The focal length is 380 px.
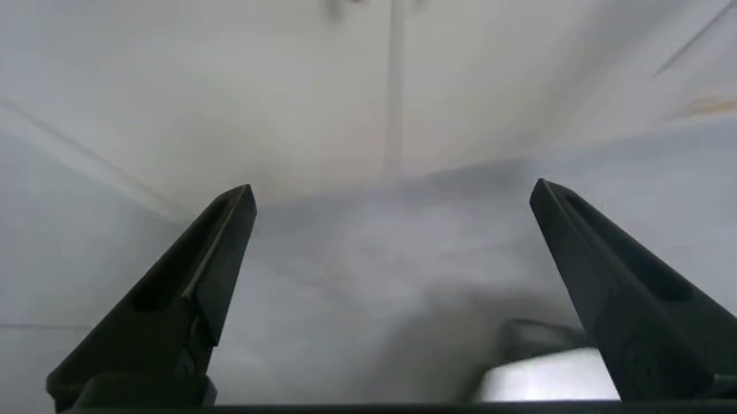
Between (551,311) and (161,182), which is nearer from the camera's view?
(161,182)

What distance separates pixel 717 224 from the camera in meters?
0.789

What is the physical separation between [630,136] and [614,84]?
0.253 meters

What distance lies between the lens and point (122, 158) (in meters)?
0.459

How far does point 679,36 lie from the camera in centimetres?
45.6

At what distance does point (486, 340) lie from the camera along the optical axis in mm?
734

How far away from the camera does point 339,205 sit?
799 mm

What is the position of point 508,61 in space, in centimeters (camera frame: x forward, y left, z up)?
(43.1, -16.3, 17.2)

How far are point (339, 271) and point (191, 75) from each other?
1.606ft

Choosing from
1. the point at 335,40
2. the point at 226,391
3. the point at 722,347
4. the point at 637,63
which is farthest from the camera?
the point at 226,391

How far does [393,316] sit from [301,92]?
19.41 inches

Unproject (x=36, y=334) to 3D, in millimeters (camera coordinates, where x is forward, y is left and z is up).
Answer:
(401, 359, -135)

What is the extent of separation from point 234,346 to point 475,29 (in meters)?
0.680

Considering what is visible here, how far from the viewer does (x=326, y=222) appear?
0.786m

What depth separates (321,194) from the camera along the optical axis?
67.4 centimetres

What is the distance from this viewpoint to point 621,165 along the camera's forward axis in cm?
82.7

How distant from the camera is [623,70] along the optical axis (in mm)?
501

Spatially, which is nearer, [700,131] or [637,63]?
[637,63]

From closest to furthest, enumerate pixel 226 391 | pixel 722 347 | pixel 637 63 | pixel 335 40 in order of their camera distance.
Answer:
1. pixel 722 347
2. pixel 335 40
3. pixel 637 63
4. pixel 226 391

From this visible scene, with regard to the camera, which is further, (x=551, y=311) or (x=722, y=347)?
(x=551, y=311)

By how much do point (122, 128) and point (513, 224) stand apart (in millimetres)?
696

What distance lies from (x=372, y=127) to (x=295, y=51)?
171 millimetres

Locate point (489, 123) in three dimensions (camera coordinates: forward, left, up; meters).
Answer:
(0.558, -0.183, 0.129)
